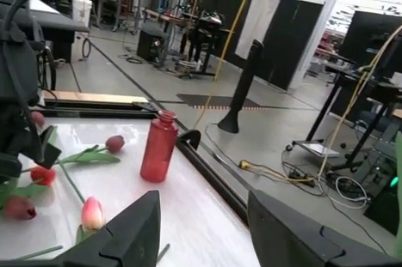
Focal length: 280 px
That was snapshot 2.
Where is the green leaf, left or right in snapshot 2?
Left
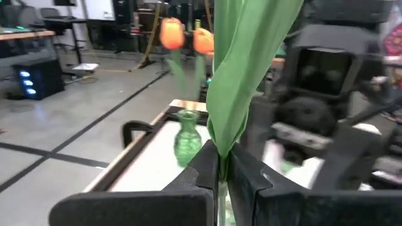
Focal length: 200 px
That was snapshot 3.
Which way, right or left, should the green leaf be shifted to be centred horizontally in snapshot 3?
Left
